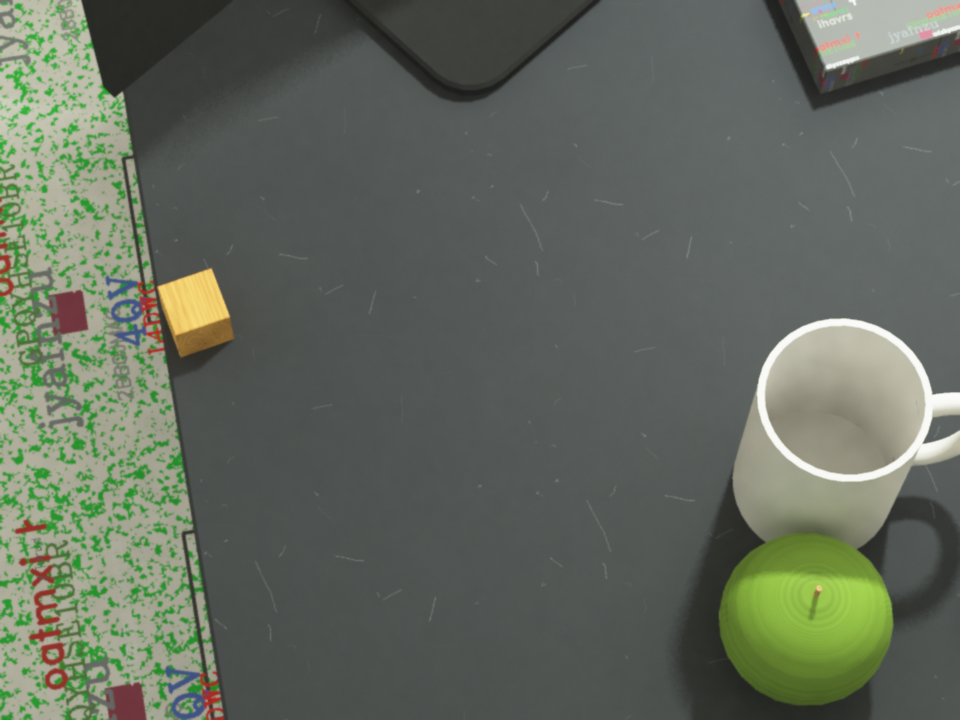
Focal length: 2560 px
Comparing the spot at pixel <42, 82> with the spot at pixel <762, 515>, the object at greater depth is the spot at pixel <42, 82>.
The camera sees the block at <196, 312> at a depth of 4.1 feet.
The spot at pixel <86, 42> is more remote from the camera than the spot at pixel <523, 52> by 2.7 feet.
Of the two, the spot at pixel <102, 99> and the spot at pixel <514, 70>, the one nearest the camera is the spot at pixel <514, 70>.
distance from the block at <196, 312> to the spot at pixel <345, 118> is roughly 0.5 feet
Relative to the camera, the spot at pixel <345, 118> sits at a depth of 4.4 feet.
